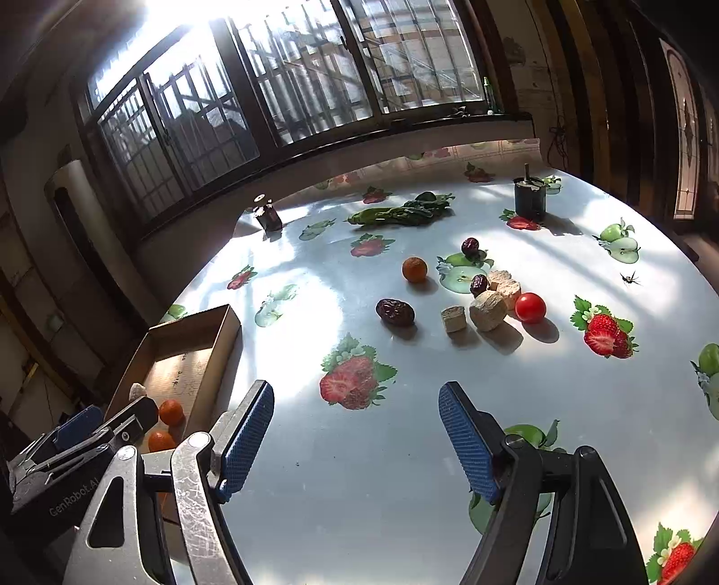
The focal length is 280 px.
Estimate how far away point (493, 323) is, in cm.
23.4
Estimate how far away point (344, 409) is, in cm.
23.4
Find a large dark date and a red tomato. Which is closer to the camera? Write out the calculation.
Large dark date: pixel (394, 312), depth ≈ 27.9 cm
Red tomato: pixel (530, 307), depth ≈ 22.3 cm
Compare the depths: 22.3 < 27.9
Closer: red tomato
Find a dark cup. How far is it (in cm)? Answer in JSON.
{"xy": [530, 198], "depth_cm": 35.3}
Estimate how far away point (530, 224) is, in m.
0.363
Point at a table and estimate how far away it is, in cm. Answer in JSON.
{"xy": [382, 495], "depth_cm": 16.6}
